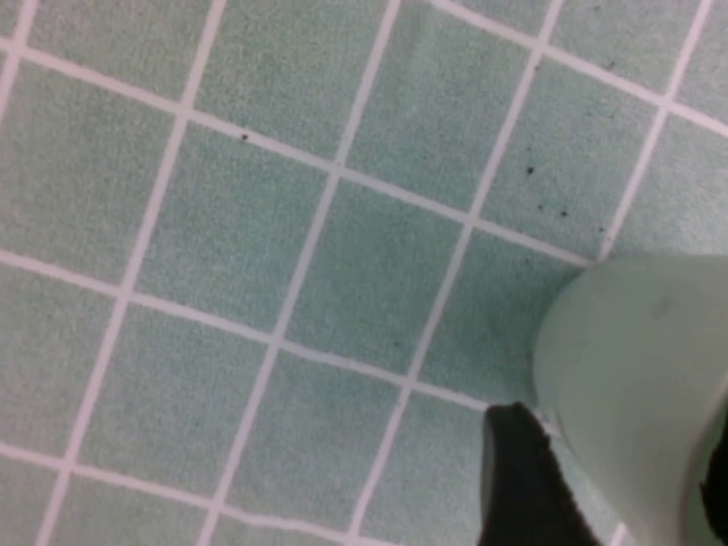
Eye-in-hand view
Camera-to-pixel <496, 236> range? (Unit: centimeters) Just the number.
18.2
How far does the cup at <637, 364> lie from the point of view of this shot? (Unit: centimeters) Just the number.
13.3
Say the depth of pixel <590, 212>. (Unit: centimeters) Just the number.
18.5
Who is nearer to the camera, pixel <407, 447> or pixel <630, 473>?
pixel <630, 473>
